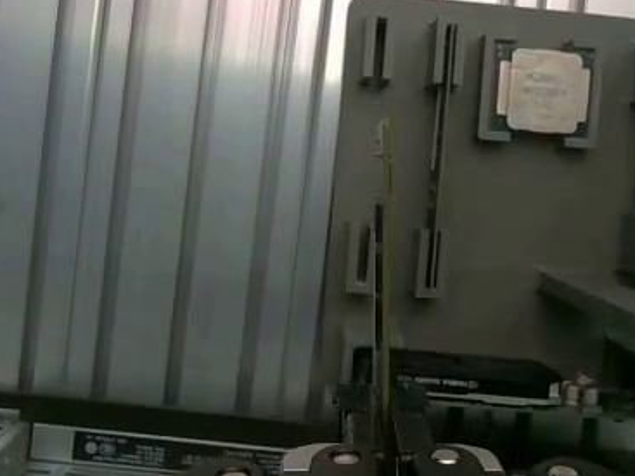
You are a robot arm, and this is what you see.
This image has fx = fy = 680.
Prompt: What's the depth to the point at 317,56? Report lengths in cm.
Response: 36.8 centimetres

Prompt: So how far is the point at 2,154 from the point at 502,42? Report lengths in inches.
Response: 10.8 inches

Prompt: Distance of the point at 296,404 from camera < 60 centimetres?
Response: yes

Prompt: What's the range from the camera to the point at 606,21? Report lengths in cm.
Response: 35.8 centimetres

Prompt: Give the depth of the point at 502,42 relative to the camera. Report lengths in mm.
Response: 348 millimetres

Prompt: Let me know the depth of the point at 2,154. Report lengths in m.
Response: 0.371 metres

